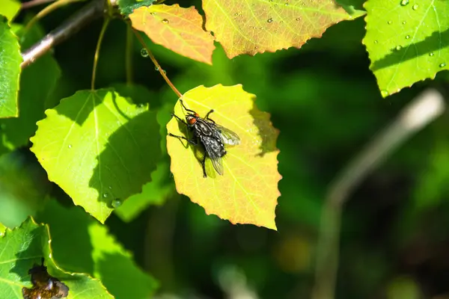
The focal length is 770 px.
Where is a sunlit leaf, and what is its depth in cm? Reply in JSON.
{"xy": [239, 161], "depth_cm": 14.6}
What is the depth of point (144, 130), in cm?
15.4
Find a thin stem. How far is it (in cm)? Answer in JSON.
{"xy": [98, 51], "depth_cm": 16.7}
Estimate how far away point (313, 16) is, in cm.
13.9
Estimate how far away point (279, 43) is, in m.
0.142
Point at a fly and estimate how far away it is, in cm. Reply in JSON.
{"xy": [208, 137], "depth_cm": 14.7}
